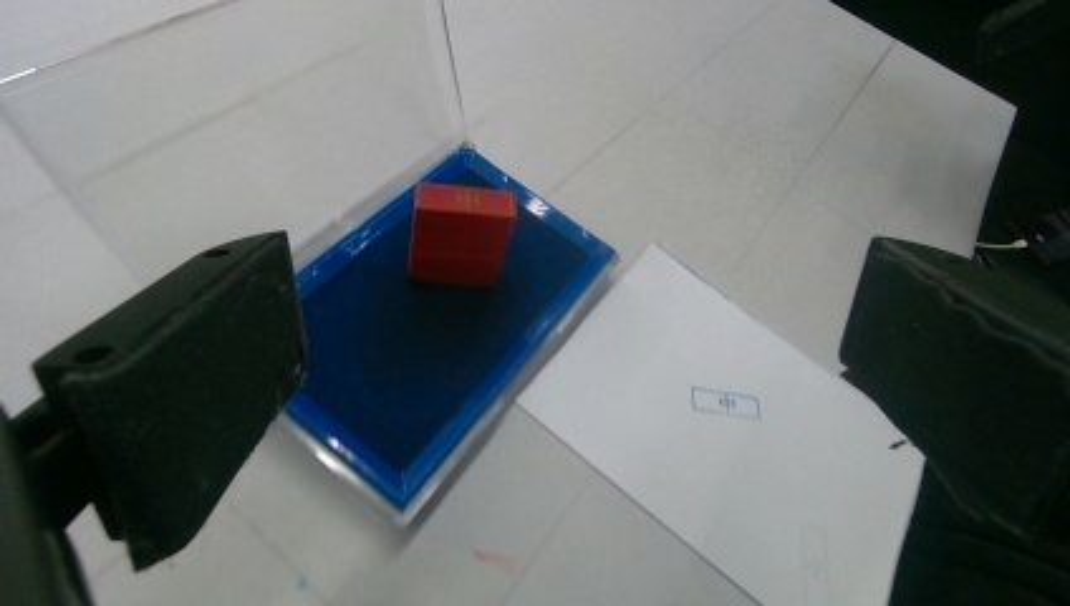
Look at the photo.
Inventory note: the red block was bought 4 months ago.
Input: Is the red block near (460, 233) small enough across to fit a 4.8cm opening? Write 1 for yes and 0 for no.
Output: 1
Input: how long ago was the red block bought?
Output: 4 months ago
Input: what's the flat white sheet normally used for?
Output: Paper is normally used for writing, printing or stamping on.
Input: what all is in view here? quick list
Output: Ink pad, red block, paper, gripper fingers, table
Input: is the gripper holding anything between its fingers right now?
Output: No, it's empty
